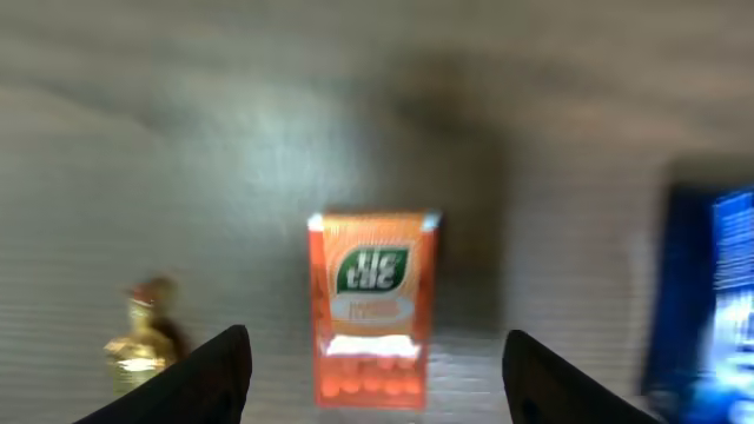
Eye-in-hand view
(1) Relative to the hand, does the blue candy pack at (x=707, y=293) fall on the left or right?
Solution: Right
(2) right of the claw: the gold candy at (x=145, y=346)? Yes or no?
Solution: No
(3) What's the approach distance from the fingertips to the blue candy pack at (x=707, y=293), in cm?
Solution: Roughly 1.8 centimeters
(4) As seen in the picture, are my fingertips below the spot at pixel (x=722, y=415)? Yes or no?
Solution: No
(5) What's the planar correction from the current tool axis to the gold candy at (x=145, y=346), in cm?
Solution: Left by 7.5 centimeters / down by 2.1 centimeters
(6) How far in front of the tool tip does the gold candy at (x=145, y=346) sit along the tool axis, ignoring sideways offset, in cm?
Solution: Roughly 1.7 centimeters
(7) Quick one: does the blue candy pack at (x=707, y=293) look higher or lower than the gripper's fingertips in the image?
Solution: Higher
